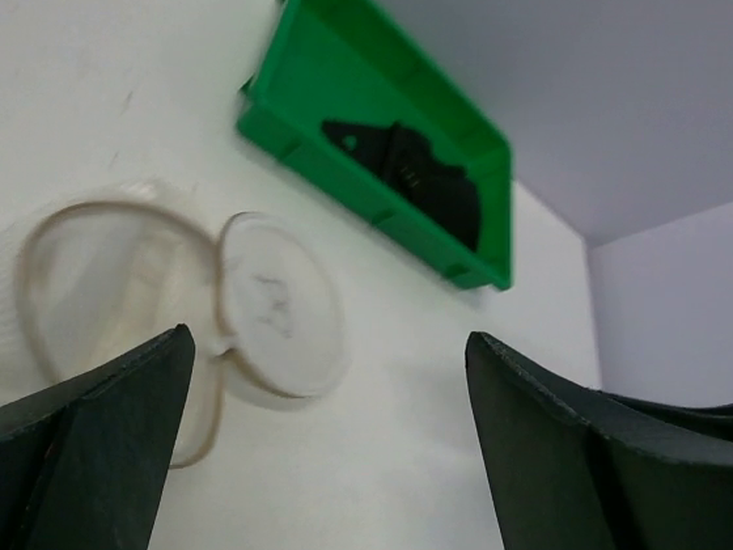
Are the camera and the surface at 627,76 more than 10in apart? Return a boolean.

True

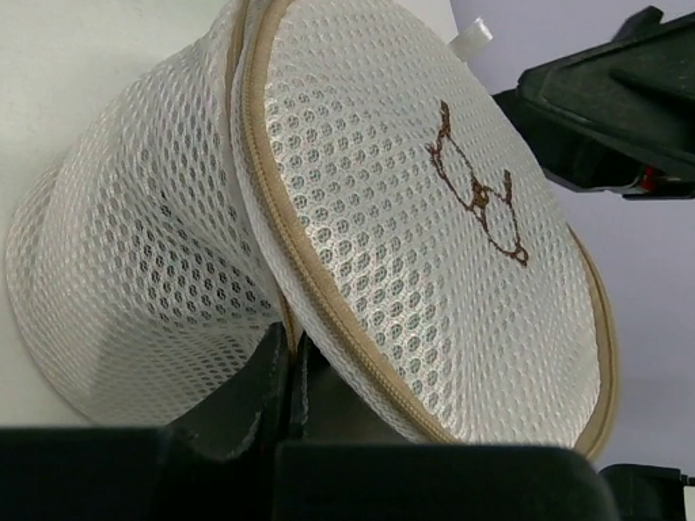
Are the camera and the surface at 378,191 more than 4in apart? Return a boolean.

True

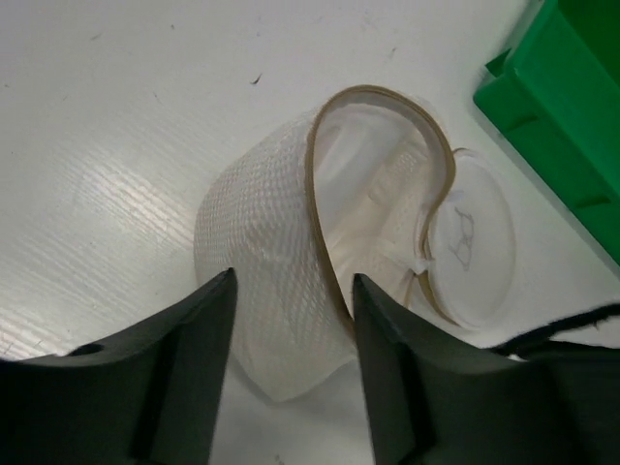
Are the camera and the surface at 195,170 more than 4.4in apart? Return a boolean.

True

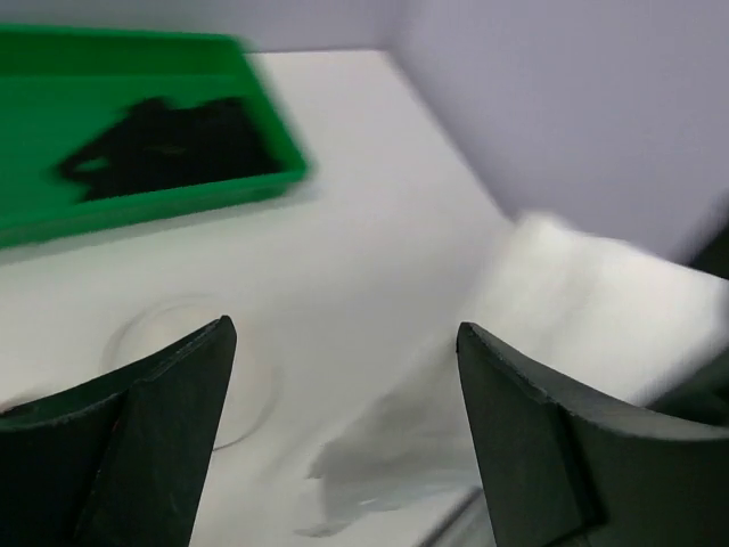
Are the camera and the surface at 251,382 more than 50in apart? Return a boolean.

False

